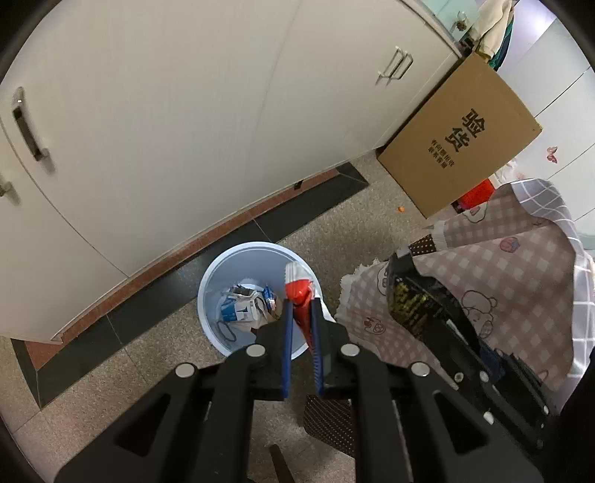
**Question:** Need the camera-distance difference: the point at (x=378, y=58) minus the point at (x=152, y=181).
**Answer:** I'd say 0.053 meters.

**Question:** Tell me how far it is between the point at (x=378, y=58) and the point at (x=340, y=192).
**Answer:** Somewhere around 0.629 meters.

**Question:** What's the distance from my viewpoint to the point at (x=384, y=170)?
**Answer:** It's 1.151 meters away.

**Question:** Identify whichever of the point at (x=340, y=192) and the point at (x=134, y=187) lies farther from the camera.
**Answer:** Farther: the point at (x=340, y=192)

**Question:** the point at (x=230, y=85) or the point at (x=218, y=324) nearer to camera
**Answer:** The point at (x=230, y=85) is the nearer one.

